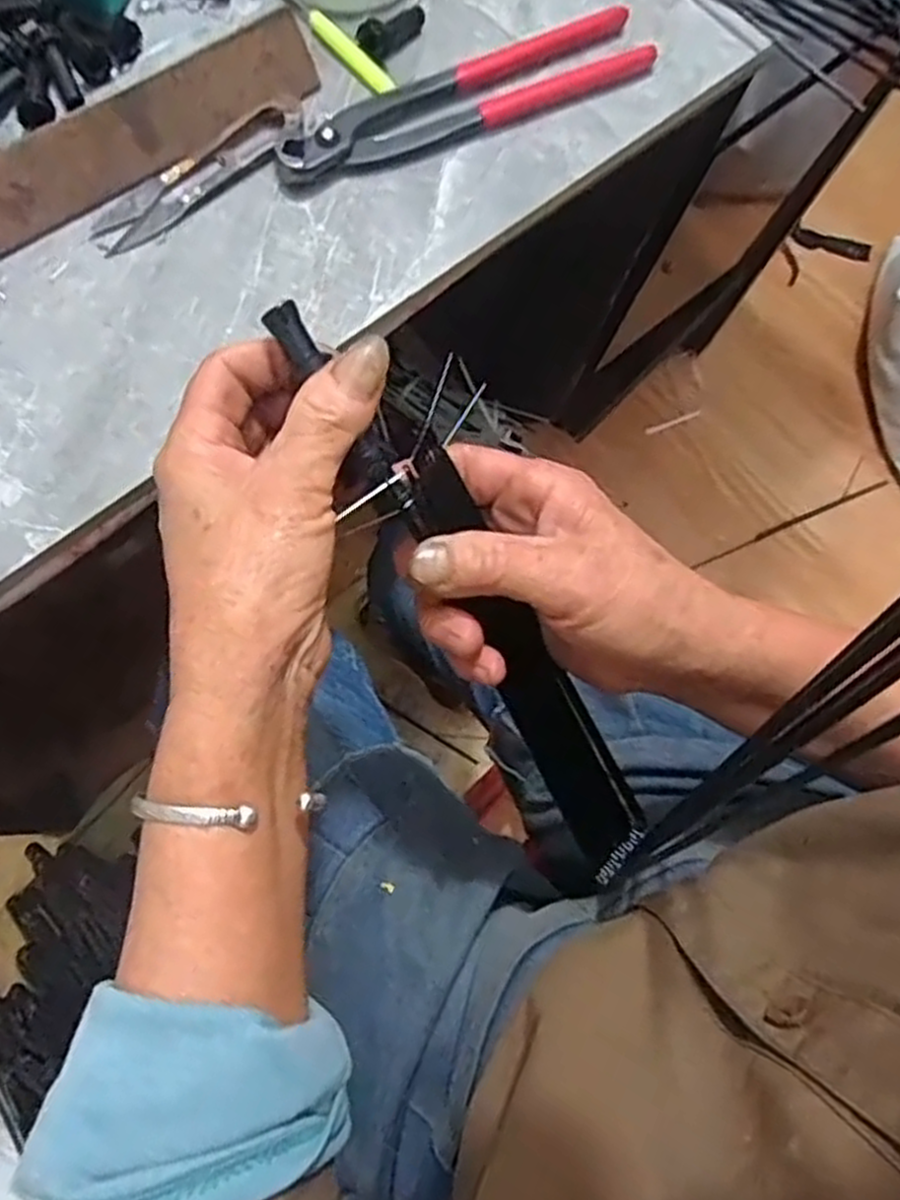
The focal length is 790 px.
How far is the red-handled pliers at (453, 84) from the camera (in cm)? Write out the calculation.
Edge pixels: (278, 172), (621, 4)
Actual span across the view ≈ 18.7 cm
Apparent span = √((621 − 278)² + (172 − 4)²) = 382 px
Depth = focal length × actual span ÷ apparent span = 790 × 18.7 ÷ 382 = 38.7 cm
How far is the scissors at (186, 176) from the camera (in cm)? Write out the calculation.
Edge pixels: (100, 244), (302, 109)
Actual span across the view ≈ 11.8 cm
Apparent span = √((302 − 100)² + (244 − 109)²) = 243 px
Depth = focal length × actual span ÷ apparent span = 790 × 11.8 ÷ 243 = 38.4 cm
